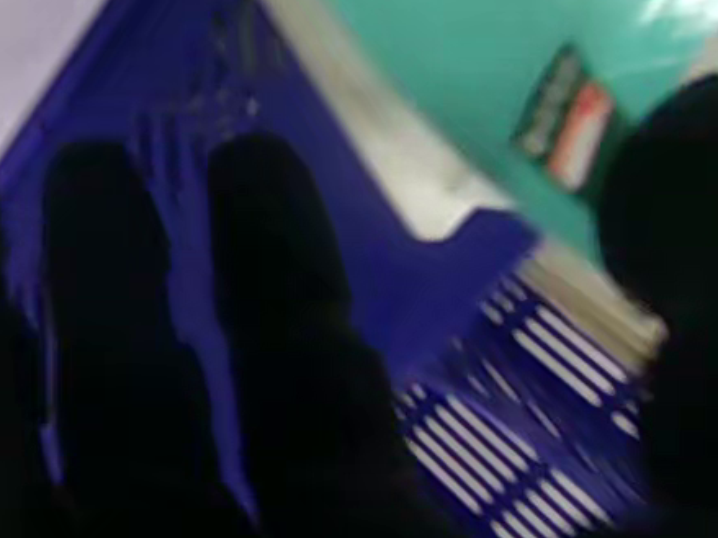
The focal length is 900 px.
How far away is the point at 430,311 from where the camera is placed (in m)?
0.224

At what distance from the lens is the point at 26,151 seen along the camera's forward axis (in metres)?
0.242

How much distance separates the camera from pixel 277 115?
9.20 inches

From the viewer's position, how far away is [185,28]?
239 millimetres

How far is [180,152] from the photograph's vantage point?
0.779ft
